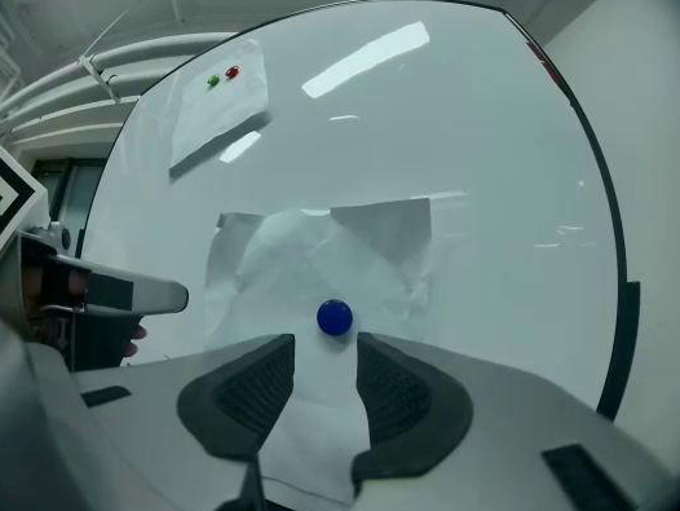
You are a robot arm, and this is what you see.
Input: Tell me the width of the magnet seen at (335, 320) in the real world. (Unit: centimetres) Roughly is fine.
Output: 3
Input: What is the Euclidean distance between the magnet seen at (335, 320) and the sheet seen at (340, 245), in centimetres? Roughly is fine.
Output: 6
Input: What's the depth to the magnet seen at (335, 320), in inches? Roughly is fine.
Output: 6
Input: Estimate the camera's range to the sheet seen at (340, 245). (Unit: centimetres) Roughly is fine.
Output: 17
